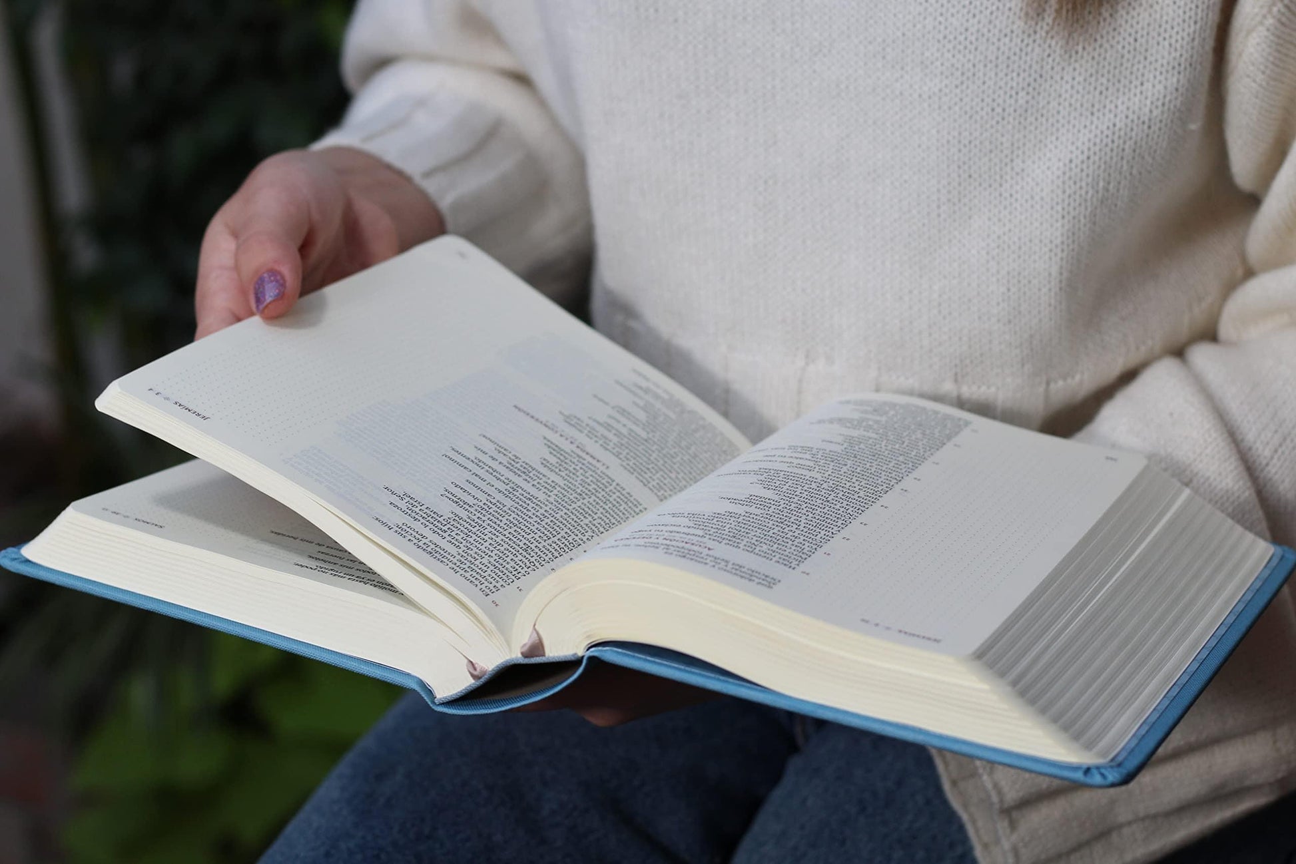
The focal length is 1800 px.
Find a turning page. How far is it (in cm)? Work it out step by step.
Position in the image: (443, 419)
Edges: (117, 383), (734, 455)
Apparent size = √((734 - 117)² + (455 - 383)²) = 621 px
Real size ≈ 17.3 cm
Depth = focal length · real size / apparent size = 1800 · 17.3 / 621 = 50.1 cm
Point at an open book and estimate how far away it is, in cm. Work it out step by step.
Position in the image: (656, 528)
Edges: (102, 409), (1246, 627)
Apparent size = √((1246 - 102)² + (627 - 409)²) = 1165 px
Real size ≈ 30.4 cm
Depth = focal length · real size / apparent size = 1800 · 30.4 / 1165 = 47.0 cm
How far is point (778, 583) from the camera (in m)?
0.432
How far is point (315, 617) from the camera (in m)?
0.470
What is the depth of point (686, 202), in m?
0.576
